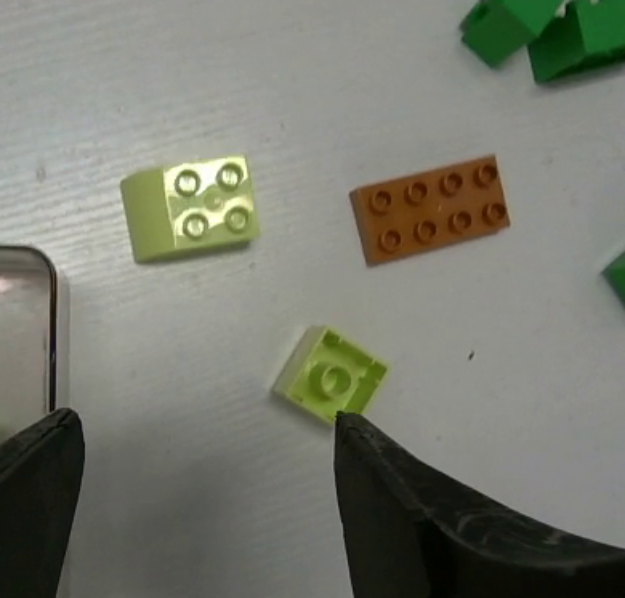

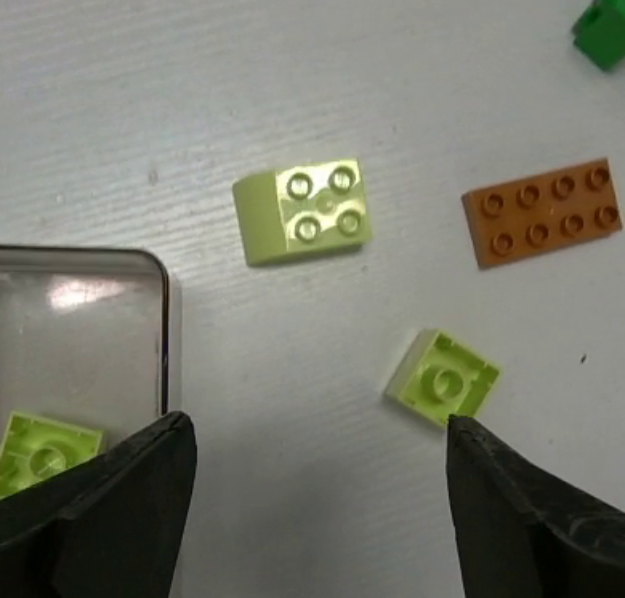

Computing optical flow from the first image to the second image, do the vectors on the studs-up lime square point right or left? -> Right.
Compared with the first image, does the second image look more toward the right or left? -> Left.
